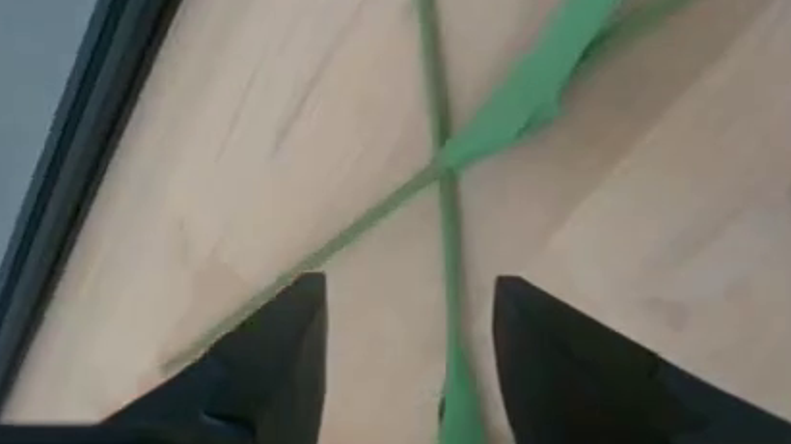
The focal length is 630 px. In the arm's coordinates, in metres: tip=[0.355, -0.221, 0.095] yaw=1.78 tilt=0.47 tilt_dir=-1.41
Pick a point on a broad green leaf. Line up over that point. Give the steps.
Broad green leaf: at (518, 111)
Where the gripper would land: (539, 153)
Gap right in the image ≈ -0.008 m
Gap up in the image ≈ 0.013 m
Image right, in the arm's axes = (cos(yaw), sin(yaw)) = (cos(1.78), sin(1.78)) = (-0.208, 0.978)
Image up, in the arm's axes = (-sin(yaw), cos(yaw)) = (-0.978, -0.208)
Move = gap right * image right + gap up * image up = -0.008 * (-0.208, 0.978) + 0.013 * (-0.978, -0.208) = (-0.011, -0.011) m
New position = tip + move = (0.355, -0.221) + (-0.011, -0.011) = (0.344, -0.232) m
Distance to move = sqrt((-0.011)^2 + (-0.011)^2) = 0.016 m
Lined up already (within 0.02 m)? 0.016 < 0.02, so yes
